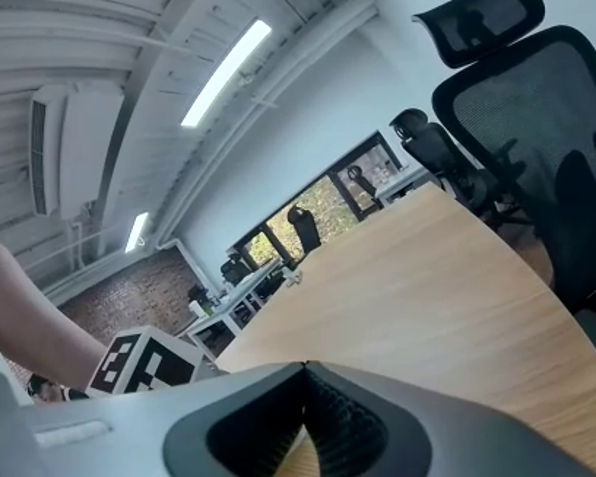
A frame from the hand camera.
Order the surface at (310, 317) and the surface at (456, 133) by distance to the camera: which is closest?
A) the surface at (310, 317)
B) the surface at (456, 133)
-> B
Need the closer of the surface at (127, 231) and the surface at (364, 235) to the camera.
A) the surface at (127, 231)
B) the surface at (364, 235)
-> B
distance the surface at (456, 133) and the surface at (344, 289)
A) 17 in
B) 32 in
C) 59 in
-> A
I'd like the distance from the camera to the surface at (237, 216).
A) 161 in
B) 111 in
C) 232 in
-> A
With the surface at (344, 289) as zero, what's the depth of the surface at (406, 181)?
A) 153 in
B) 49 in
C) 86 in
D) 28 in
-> B
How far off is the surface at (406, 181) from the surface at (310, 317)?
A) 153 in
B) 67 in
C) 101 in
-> B
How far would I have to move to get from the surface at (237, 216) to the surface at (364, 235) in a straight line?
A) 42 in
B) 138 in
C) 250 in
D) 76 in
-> B
